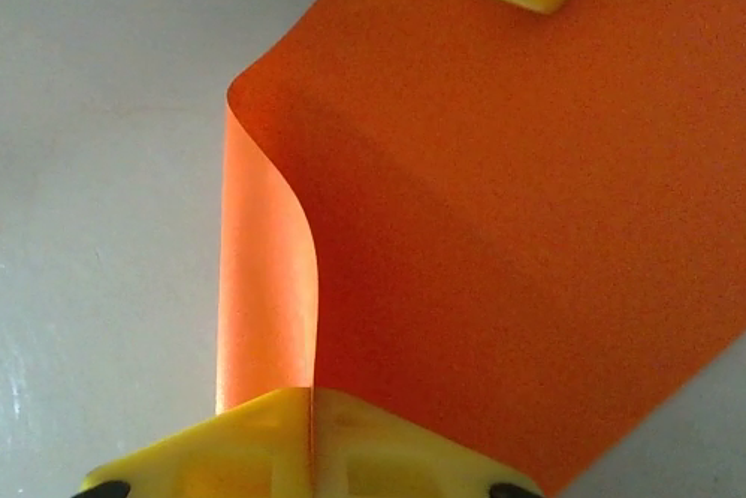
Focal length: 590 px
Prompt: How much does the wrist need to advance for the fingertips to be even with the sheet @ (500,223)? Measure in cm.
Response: 2.3 cm

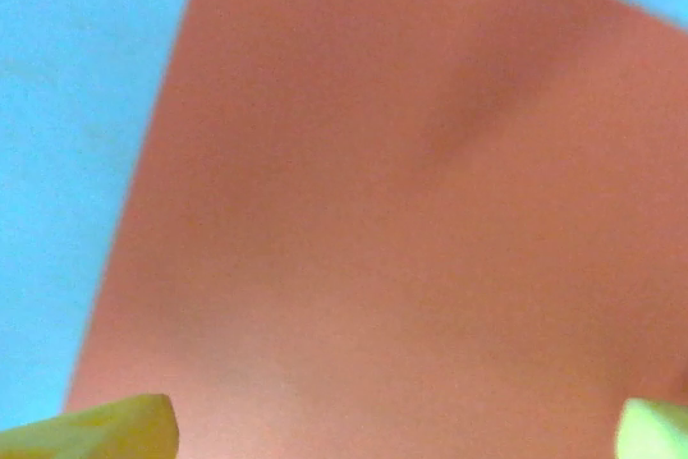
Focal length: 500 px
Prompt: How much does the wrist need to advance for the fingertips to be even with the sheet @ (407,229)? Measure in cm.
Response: 1.5 cm

